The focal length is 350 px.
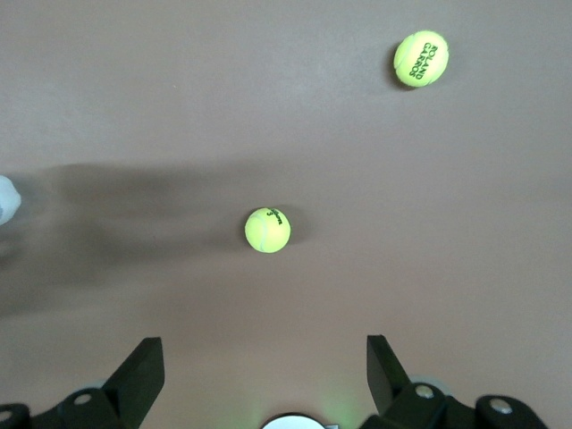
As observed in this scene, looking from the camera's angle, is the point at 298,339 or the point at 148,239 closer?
the point at 148,239

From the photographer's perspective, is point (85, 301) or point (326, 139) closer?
point (326, 139)

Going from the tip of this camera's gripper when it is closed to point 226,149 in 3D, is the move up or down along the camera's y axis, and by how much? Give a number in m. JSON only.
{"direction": "up", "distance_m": 0.160}

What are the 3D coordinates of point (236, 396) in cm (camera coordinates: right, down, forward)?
(-9.9, 34.5, 65.7)

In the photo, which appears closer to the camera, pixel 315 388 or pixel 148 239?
pixel 148 239

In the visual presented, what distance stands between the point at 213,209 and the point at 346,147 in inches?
9.06

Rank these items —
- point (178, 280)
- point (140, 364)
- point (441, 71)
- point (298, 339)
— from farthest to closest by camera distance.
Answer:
point (298, 339) > point (178, 280) > point (441, 71) > point (140, 364)

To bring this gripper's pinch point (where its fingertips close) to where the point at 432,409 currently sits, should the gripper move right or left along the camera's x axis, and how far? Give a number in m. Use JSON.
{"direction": "right", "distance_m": 0.051}

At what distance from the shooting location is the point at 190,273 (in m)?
0.582

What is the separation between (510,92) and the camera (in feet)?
1.669

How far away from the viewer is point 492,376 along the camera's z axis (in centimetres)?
65.7

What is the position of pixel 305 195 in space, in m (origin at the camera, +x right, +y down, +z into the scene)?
(0.027, -0.033, 0.549)

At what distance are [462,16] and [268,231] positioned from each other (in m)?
0.406

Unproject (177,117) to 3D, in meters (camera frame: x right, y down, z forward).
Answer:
(-0.164, -0.146, 0.510)

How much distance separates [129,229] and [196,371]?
0.292 m

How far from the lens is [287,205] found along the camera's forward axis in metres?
0.553

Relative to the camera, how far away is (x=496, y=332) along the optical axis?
2.059 feet

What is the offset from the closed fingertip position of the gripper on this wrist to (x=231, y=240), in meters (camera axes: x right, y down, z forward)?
(-0.081, -0.019, 0.404)

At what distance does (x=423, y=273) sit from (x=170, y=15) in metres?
0.556

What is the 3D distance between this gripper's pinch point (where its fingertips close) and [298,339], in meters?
0.488

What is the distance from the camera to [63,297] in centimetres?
59.0

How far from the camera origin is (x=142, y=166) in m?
0.530

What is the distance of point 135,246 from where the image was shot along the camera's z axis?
1.858 feet

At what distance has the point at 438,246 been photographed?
1.895 ft

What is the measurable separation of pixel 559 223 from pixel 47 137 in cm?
82.5

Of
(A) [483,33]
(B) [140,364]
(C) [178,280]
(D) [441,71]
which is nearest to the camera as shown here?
(B) [140,364]

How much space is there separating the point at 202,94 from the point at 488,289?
0.575 metres
